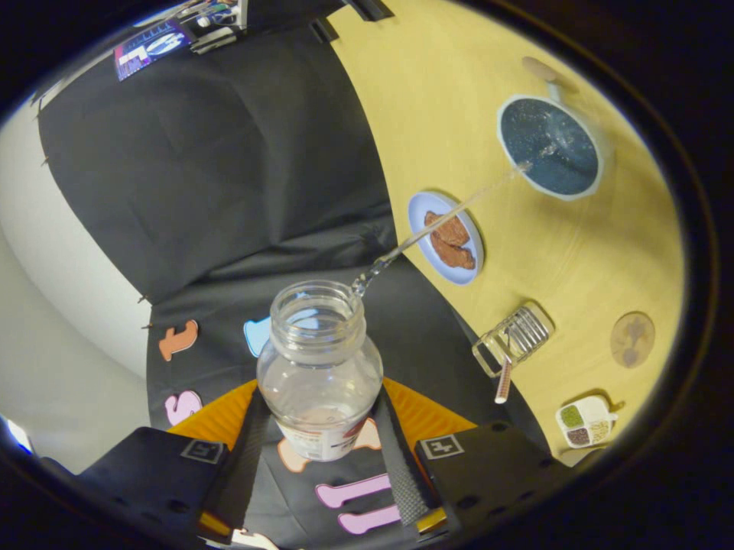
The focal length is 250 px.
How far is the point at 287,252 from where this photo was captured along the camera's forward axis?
0.995m

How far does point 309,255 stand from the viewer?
953mm

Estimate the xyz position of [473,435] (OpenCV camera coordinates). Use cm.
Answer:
(4.5, 6.8, 7.0)

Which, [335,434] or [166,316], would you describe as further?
[166,316]

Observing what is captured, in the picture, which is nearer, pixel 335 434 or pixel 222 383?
pixel 335 434

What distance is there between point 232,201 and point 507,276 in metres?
0.899

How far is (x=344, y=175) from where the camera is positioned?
847 mm

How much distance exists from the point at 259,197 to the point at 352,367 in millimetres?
897

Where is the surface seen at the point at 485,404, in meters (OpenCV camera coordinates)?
(0.315, 0.361, 0.499)

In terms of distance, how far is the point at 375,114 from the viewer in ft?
1.309

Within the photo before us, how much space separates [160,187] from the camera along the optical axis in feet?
2.046

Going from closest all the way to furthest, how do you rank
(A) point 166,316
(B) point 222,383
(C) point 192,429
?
1. (C) point 192,429
2. (B) point 222,383
3. (A) point 166,316

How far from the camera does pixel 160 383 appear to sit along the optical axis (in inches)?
29.71

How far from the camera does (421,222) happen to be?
0.493 metres

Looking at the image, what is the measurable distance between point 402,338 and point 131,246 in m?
1.215

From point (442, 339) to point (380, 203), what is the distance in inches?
25.58

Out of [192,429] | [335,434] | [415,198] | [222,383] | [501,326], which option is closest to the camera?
[192,429]

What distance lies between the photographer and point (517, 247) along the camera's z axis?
30.0 cm

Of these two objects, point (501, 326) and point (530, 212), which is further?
point (501, 326)

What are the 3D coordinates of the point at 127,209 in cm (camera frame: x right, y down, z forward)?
(-92.9, -32.5, 61.7)

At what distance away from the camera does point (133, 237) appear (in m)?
0.734

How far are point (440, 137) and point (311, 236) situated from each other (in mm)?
771

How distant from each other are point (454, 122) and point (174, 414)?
1315mm
